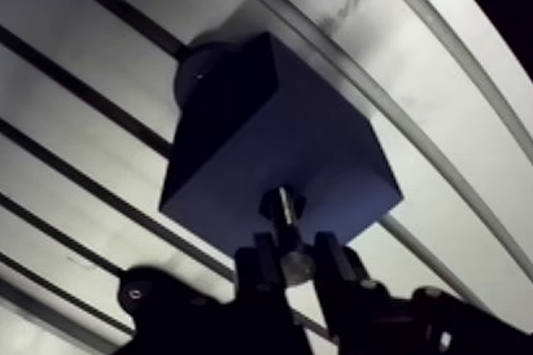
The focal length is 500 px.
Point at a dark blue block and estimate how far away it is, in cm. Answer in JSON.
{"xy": [274, 132], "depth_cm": 18.3}
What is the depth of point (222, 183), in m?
0.198
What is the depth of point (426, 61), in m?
0.230
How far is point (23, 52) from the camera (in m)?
0.245
